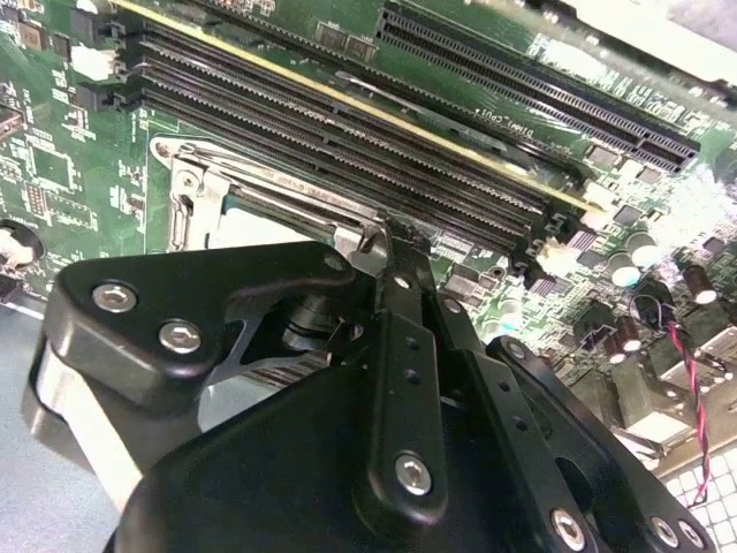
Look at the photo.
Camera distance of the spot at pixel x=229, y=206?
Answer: approximately 16.3 cm
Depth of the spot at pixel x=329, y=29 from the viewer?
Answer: approximately 12.5 cm
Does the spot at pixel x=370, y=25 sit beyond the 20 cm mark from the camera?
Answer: no
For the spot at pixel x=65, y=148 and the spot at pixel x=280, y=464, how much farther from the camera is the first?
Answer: approximately 10.5 cm
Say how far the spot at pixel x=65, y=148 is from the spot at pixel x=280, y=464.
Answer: approximately 16.3 cm
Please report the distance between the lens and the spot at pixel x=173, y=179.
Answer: approximately 16.0 cm
